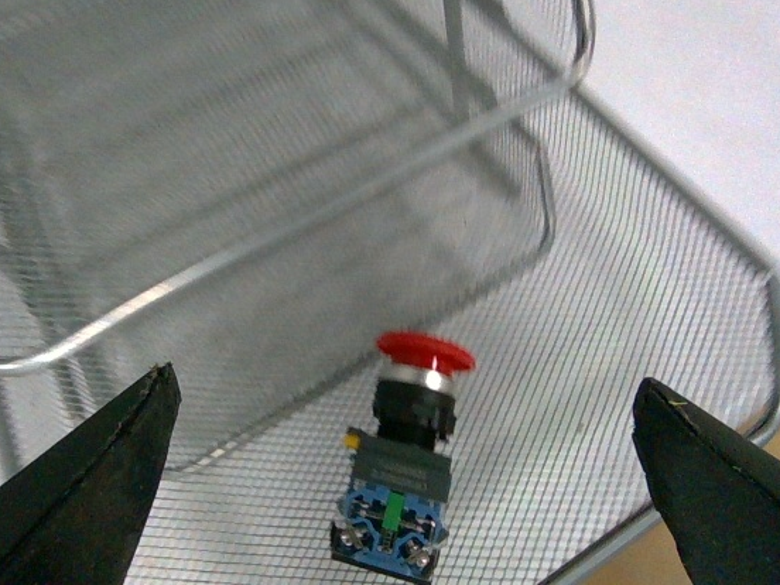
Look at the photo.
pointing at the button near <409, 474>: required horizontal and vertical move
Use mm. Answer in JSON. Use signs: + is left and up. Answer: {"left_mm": -15, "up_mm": -102}
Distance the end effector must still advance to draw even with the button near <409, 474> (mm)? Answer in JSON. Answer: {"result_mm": 59}
